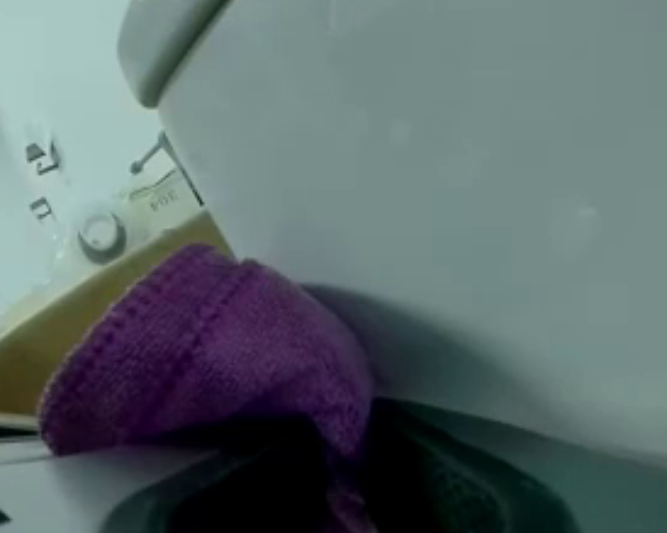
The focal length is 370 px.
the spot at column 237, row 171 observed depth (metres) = 0.09
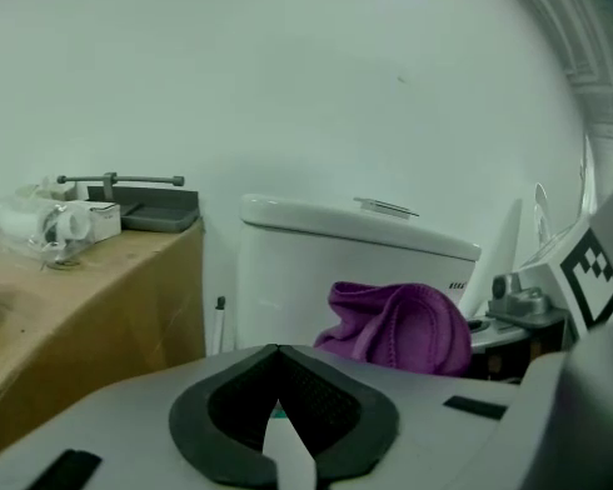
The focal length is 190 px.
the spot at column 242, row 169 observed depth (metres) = 0.33
